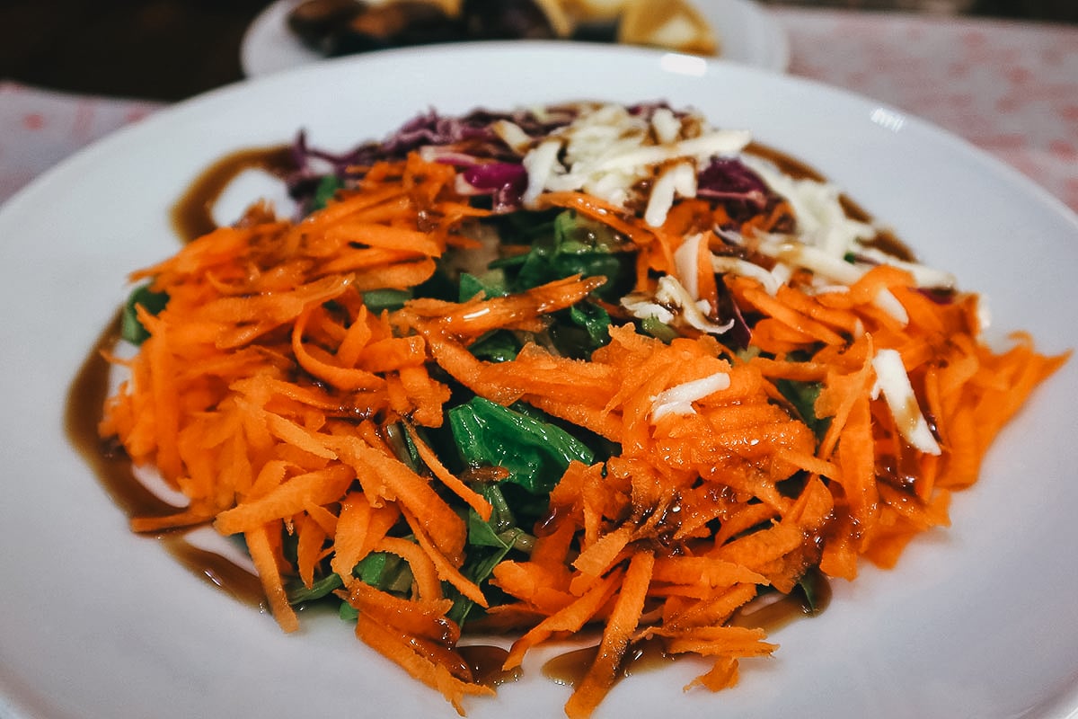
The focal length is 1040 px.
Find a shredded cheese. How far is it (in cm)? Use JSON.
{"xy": [902, 401], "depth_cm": 18.5}
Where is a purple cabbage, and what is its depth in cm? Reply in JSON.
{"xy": [447, 146], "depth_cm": 22.7}
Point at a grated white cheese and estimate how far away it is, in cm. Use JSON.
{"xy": [626, 156], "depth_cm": 21.1}
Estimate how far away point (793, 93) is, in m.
0.27
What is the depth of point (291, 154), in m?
0.26
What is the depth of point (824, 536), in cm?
17.6
